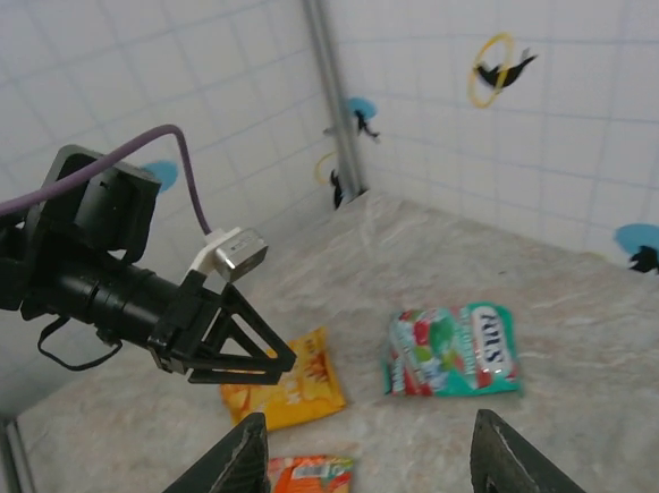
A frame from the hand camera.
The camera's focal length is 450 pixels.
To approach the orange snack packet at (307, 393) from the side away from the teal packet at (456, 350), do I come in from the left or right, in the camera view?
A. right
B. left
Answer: B
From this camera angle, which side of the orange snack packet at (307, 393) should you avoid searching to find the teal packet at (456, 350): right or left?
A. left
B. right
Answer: A
